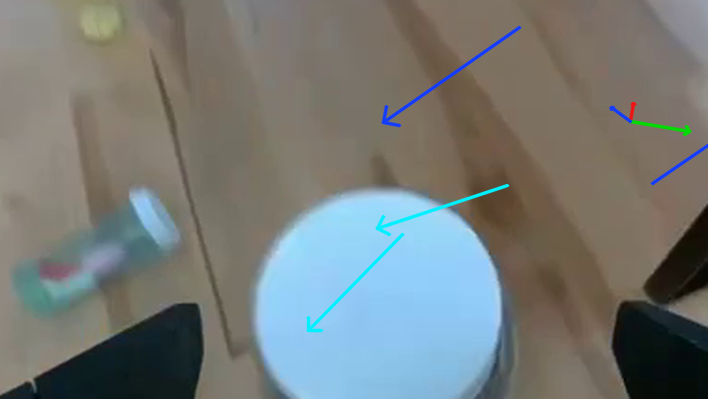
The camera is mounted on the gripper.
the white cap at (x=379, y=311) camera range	13 cm
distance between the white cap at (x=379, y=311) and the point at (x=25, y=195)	21 cm
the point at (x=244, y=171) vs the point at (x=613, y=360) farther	the point at (x=244, y=171)
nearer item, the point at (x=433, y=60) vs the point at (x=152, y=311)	the point at (x=152, y=311)
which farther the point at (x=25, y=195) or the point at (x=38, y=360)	the point at (x=25, y=195)
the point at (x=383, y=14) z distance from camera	30 cm
